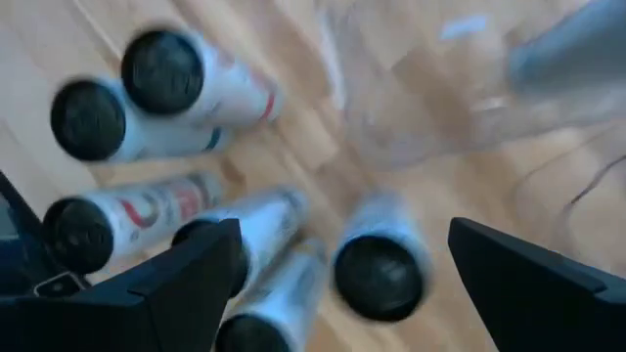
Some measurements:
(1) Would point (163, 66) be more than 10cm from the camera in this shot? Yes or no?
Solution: yes
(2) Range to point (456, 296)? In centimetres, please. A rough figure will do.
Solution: The range from the camera to point (456, 296) is 32cm.
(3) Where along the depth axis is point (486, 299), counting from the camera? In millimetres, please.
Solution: From the viewpoint of this photo, point (486, 299) is 86mm away.
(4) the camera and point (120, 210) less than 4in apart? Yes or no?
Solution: no
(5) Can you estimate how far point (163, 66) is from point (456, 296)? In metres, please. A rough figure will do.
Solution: The actual distance between point (456, 296) and point (163, 66) is close to 0.33m.
